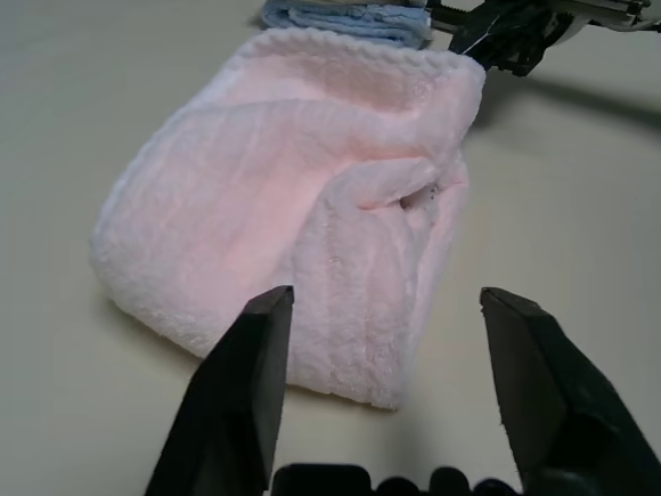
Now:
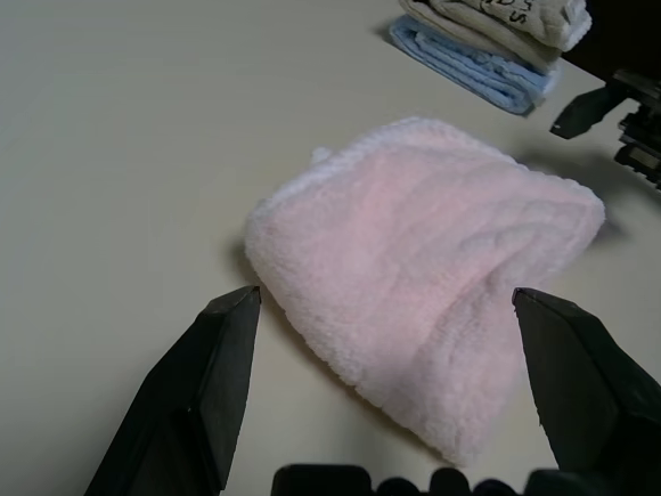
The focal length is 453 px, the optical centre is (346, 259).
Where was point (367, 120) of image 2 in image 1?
hidden
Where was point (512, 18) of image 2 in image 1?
out of view
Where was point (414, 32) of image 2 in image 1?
[285, 11]
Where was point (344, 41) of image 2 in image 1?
[221, 43]
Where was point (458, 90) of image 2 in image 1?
hidden
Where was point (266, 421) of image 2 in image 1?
hidden
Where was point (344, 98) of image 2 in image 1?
hidden
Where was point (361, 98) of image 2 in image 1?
hidden
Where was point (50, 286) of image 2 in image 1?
out of view
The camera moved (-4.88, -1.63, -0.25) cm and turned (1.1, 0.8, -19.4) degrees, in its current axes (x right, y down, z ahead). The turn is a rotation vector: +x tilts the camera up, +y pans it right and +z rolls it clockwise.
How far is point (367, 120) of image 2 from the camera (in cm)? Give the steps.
Same point in image 1: hidden, so can't triangulate
Depth by eye ~ 33.6 cm
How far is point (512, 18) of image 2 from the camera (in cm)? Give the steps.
Same point in image 1: out of view, so can't triangulate
Depth by eye ~ 37.8 cm
